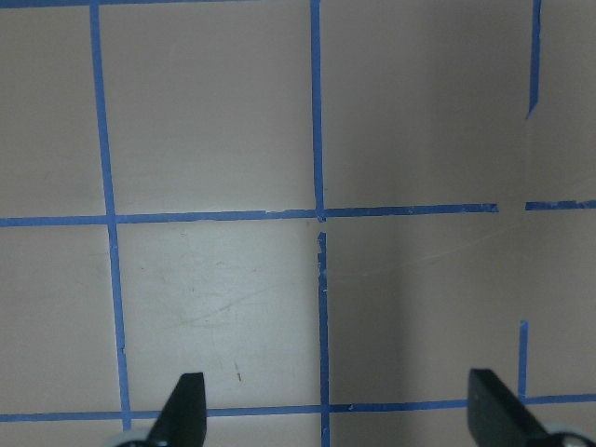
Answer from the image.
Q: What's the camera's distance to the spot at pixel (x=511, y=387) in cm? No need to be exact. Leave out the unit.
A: 52
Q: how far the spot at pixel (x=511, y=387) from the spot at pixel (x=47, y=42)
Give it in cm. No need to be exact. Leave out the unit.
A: 66
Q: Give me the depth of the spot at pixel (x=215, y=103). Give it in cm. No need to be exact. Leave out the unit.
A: 48
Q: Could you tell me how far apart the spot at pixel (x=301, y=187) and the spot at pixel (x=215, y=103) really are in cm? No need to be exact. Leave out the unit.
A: 13
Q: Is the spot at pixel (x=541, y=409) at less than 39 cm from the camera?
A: No
